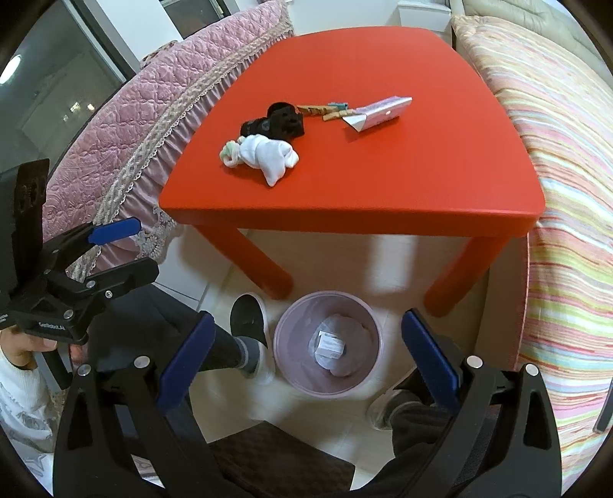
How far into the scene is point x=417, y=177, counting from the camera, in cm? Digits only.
20.3
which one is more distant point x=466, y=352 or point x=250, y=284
point x=250, y=284
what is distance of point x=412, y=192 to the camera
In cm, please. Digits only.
19.8
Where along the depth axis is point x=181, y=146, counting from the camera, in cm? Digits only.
44.3
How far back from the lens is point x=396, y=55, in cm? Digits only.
33.3
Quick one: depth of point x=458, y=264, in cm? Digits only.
35.7
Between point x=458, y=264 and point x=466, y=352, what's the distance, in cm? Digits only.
30.8
